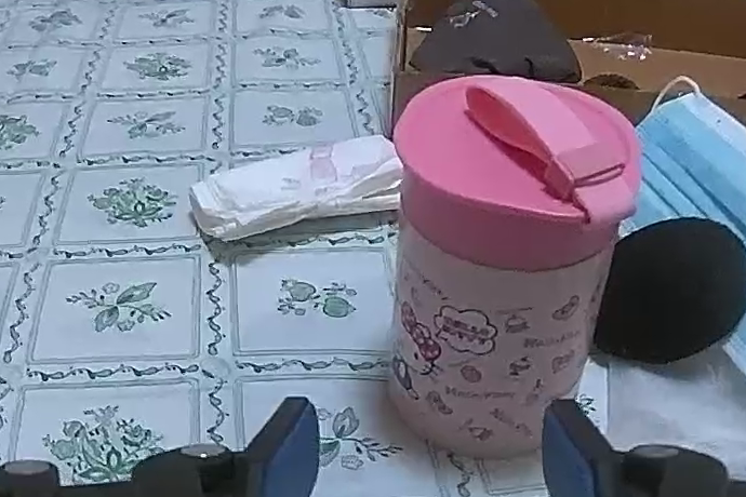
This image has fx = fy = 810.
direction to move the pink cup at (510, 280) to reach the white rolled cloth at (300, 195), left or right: left
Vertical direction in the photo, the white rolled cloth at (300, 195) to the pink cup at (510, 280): down.
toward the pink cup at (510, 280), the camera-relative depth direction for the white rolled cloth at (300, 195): closer
